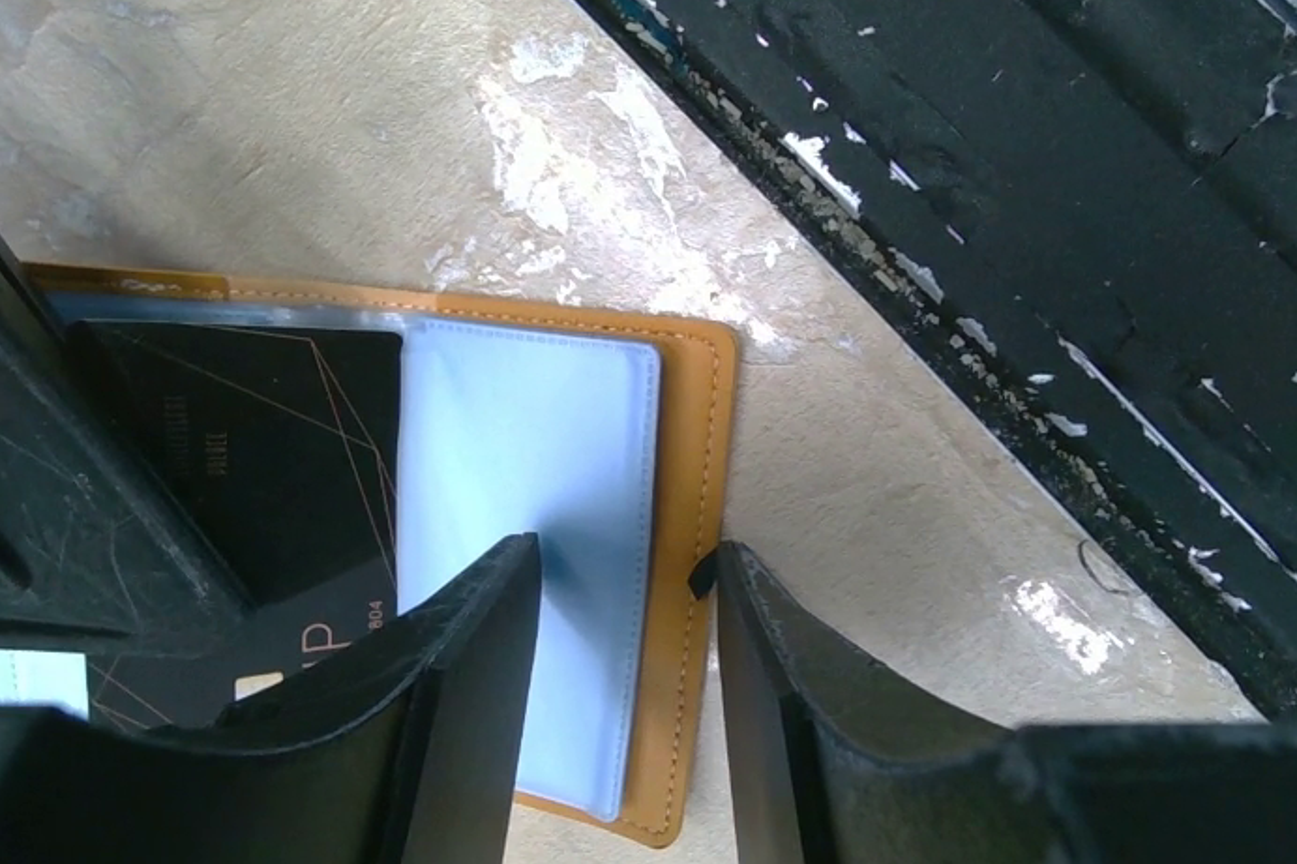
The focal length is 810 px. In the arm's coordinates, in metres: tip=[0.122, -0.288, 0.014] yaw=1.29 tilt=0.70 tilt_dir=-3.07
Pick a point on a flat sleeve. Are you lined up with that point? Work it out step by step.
Flat sleeve: pixel (527, 478)
Going straight down, the gripper lands at: (634, 551)
Error right in the picture ≈ -0.021 m
Error up in the picture ≈ 0.013 m
Picture right, in the arm's axes = (cos(yaw), sin(yaw)) = (cos(1.29), sin(1.29)) = (0.277, 0.961)
Picture up, in the arm's axes = (-sin(yaw), cos(yaw)) = (-0.961, 0.277)
Move = error right · picture right + error up · picture up = -0.021 · (0.277, 0.961) + 0.013 · (-0.961, 0.277) = (-0.018, -0.017) m
New position = tip + move = (0.122, -0.288) + (-0.018, -0.017) = (0.104, -0.305) m
Distance to move = √((-0.018)² + (-0.017)²) = 0.025 m
Lined up (within 0.02 m)? 0.025 ≥ 0.02, so no
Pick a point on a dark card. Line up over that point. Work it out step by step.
Dark card: pixel (265, 450)
Going straight down, the gripper lands at: (634, 551)
Error right in the picture ≈ -0.067 m
Error up in the picture ≈ 0.018 m
Picture right, in the arm's axes = (cos(yaw), sin(yaw)) = (cos(1.29), sin(1.29)) = (0.277, 0.961)
Picture up, in the arm's axes = (-sin(yaw), cos(yaw)) = (-0.961, 0.277)
Move = error right · picture right + error up · picture up = -0.067 · (0.277, 0.961) + 0.018 · (-0.961, 0.277) = (-0.036, -0.059) m
New position = tip + move = (0.122, -0.288) + (-0.036, -0.059) = (0.086, -0.347) m
Distance to move = √((-0.036)² + (-0.059)²) = 0.069 m
Lined up already (within 0.02 m)? 0.069 ≥ 0.02, so no
